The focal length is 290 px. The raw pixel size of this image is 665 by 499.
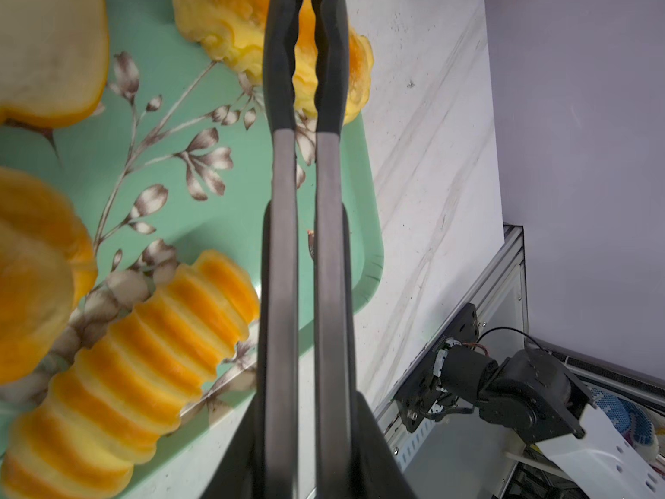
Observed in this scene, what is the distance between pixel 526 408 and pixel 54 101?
1.459 ft

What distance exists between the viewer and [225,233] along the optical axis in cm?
20.2

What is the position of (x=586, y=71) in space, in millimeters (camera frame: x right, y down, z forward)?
(351, -232, 432)

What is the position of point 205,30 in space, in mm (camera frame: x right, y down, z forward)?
(-68, -108, 147)

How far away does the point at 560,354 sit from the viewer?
0.672 metres

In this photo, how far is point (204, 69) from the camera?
17.8 centimetres

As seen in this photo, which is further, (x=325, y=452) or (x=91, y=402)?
(x=91, y=402)

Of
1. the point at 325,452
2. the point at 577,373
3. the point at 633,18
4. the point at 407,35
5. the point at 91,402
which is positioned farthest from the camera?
the point at 577,373

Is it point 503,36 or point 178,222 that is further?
point 503,36

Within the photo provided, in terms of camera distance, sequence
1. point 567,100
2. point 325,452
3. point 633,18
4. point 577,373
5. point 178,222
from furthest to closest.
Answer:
point 577,373 → point 567,100 → point 633,18 → point 178,222 → point 325,452

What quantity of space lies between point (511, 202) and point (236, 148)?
569mm

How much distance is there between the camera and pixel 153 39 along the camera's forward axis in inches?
6.24

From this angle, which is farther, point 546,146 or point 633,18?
point 546,146

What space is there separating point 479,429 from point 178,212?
0.648 meters

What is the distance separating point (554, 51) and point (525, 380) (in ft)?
1.406

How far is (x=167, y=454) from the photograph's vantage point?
0.185 m

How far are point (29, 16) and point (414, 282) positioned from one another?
0.378m

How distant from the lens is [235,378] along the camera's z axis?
0.224 m

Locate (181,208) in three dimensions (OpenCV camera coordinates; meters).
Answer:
(-0.098, -0.025, 0.180)

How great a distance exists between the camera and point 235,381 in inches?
8.77

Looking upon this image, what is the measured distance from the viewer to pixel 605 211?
0.502m

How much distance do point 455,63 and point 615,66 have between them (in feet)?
0.728

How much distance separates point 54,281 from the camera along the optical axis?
0.111 m
